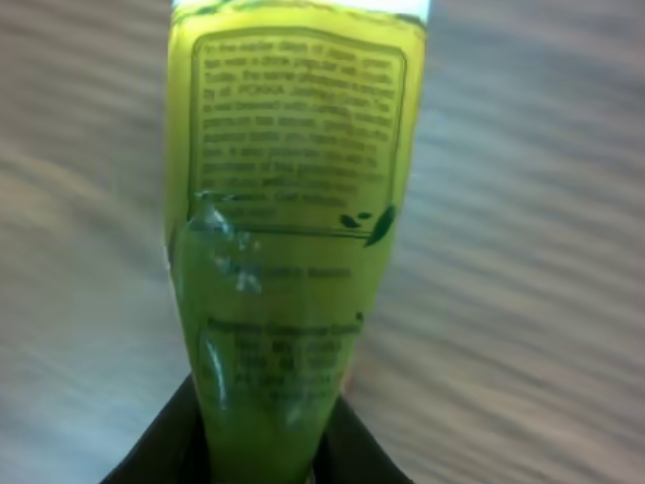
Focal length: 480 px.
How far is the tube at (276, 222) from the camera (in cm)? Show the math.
Real size ≈ 3.5 cm
Edge pixels: (166, 213), (393, 233)
Apparent size = √((393 - 166)² + (233 - 213)²) = 228 px
Depth = focal length × real size / apparent size = 480 × 3.5 / 228 = 7.4 cm
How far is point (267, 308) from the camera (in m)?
0.067
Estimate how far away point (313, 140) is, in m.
0.067
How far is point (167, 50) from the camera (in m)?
0.130
